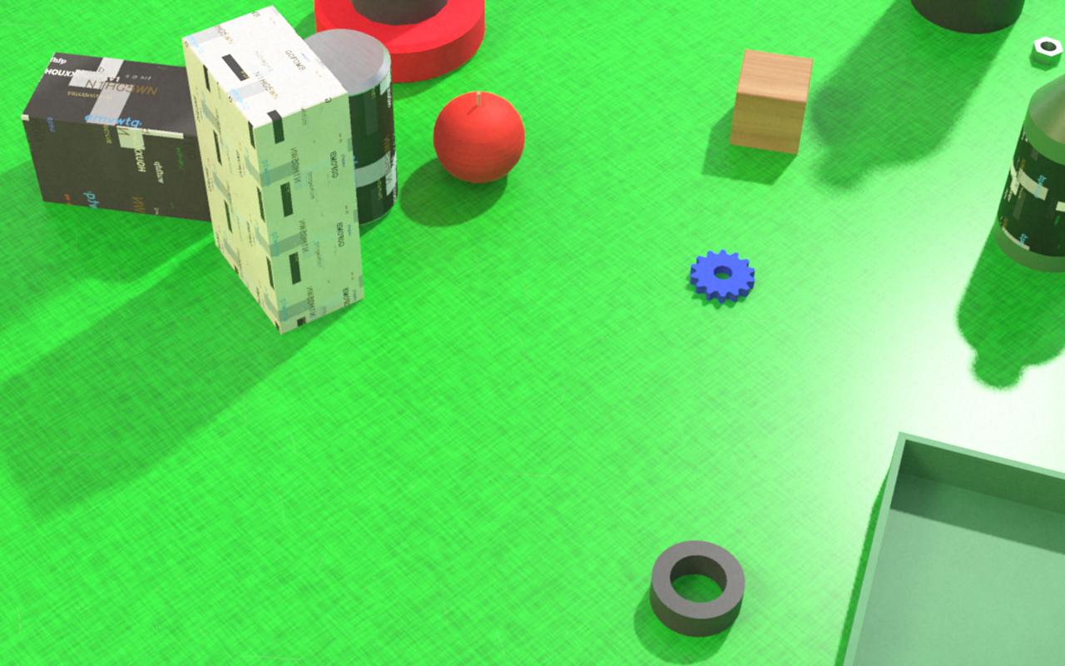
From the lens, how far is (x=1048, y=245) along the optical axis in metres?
1.16

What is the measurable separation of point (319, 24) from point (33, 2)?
0.764 feet

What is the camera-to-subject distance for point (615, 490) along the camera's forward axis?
41.34 inches

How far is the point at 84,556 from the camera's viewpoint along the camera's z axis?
1012mm

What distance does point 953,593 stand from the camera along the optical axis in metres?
1.00

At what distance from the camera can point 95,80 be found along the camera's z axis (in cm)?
117.3

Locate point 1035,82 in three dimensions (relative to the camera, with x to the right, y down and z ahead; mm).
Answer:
(372, -185, 1308)

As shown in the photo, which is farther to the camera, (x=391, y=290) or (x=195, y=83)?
(x=391, y=290)

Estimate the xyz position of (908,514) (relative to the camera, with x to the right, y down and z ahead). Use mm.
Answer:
(221, 106, 1038)

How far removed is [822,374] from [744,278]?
88 mm

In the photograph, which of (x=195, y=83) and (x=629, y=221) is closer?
(x=195, y=83)

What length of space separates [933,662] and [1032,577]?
3.40 inches

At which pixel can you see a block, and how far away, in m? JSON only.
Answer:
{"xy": [770, 101], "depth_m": 1.221}

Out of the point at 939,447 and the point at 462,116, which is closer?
the point at 939,447

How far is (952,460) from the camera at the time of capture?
1.04 m

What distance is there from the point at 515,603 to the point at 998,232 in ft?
1.43

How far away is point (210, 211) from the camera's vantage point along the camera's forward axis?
1188mm

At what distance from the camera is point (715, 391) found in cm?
110.3
